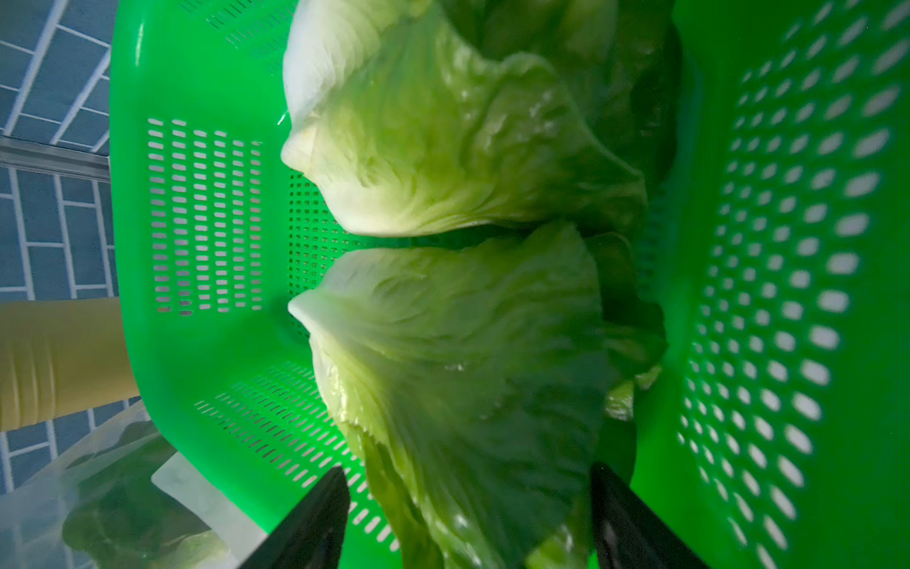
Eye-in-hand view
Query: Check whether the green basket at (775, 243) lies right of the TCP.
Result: Yes.
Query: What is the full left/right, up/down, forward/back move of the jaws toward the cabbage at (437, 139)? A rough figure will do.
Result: Left 1 centimetre, up 8 centimetres, forward 4 centimetres.
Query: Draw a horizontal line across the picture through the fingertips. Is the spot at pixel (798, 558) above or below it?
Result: The spot at pixel (798, 558) appears below the fingertips in the picture.
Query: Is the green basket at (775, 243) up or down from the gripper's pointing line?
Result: The gripper should go up.
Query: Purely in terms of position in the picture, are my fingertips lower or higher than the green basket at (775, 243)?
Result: In the picture, the fingertips appear lower than the green basket at (775, 243).
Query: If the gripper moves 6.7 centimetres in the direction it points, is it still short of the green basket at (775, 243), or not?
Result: No.
